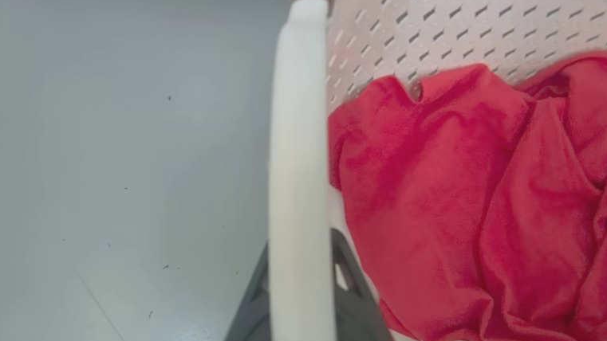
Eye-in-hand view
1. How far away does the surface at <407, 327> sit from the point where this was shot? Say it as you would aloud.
one hundred seventy-seven millimetres
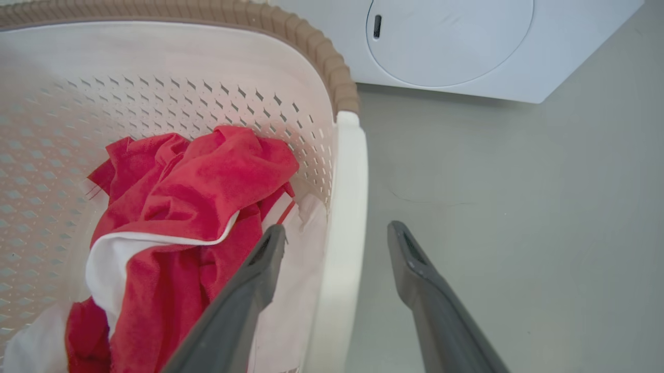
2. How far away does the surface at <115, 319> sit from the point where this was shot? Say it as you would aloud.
one hundred thirty-seven millimetres
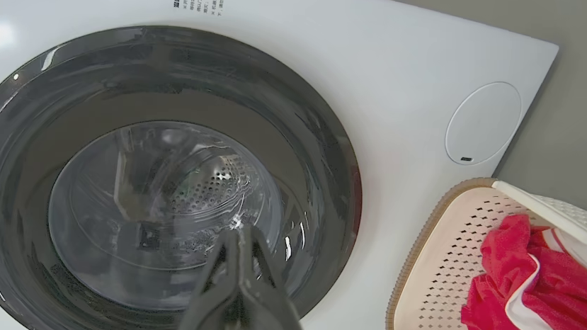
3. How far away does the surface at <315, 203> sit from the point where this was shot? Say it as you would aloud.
four hundred thirty-eight millimetres
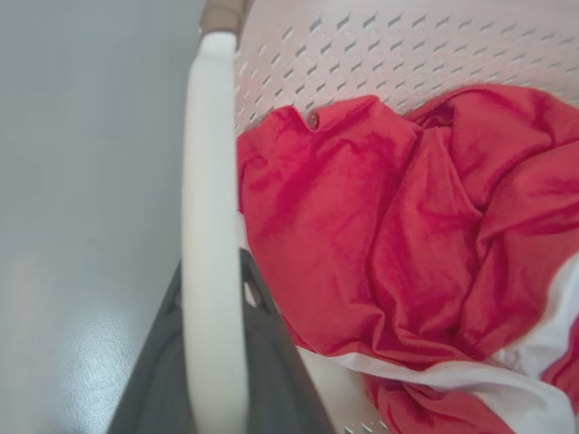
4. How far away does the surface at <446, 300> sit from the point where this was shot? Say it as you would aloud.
two hundred two millimetres
